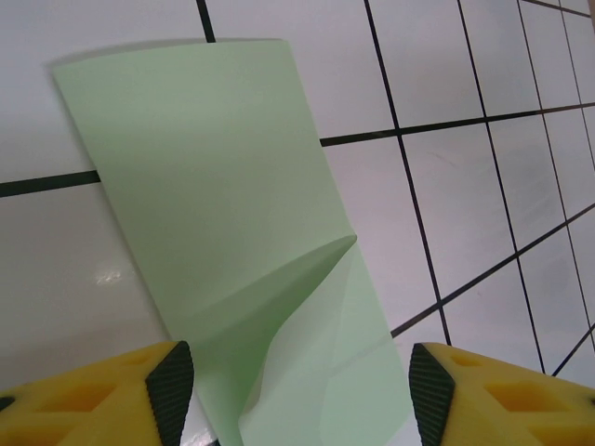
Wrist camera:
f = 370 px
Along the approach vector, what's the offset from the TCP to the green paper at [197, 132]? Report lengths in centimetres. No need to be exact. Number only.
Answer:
7
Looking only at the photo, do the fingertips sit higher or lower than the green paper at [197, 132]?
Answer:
lower
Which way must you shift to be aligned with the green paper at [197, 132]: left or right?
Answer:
left
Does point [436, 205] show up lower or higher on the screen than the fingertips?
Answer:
higher
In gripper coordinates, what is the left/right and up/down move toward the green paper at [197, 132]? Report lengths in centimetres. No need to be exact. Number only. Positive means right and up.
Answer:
-4, 4
